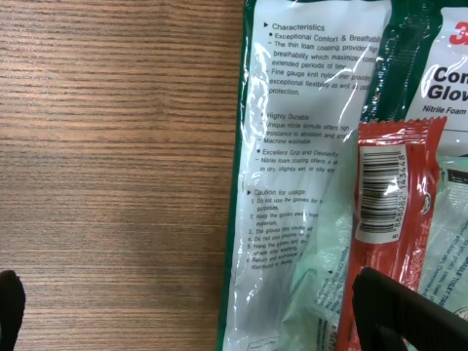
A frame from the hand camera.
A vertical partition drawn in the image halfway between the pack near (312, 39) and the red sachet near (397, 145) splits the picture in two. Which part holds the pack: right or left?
left
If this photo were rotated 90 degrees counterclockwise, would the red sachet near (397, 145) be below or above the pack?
above
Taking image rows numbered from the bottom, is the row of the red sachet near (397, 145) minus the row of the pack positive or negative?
negative
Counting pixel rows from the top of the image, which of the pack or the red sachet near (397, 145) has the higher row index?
the red sachet
